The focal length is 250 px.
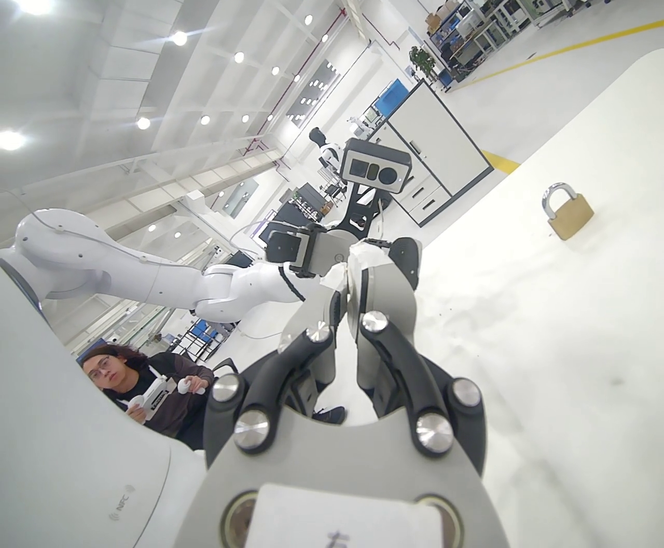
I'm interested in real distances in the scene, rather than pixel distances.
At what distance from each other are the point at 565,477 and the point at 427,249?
1.364ft

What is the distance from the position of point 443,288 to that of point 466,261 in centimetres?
5.8

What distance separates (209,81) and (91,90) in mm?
1904

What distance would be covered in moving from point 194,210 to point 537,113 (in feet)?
18.075

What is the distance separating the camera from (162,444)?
1.122ft

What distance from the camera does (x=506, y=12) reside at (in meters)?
4.208

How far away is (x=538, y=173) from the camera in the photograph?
0.393 meters

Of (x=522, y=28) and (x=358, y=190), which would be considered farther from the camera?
(x=522, y=28)

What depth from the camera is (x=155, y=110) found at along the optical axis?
12.054ft

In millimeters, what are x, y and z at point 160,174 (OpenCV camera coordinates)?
(-3415, -1765, 4737)

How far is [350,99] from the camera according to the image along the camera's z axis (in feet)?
19.575

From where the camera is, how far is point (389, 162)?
23.3cm

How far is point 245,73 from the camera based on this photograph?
4.556 metres

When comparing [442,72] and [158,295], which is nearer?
[158,295]

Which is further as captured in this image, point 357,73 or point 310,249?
point 357,73

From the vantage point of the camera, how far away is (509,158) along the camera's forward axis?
2008 mm

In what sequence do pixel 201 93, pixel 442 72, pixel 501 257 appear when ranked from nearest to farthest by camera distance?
1. pixel 501 257
2. pixel 201 93
3. pixel 442 72

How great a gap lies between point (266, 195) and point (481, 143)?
15.954ft

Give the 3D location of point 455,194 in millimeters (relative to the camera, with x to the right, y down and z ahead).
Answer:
(1159, -650, 2322)

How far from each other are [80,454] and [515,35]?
7.604m

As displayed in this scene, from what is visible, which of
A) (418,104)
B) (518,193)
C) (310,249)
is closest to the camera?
(310,249)

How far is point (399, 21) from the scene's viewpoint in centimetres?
504.3

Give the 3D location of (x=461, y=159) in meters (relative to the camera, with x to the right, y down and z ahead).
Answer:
(1.147, -0.923, 2.162)
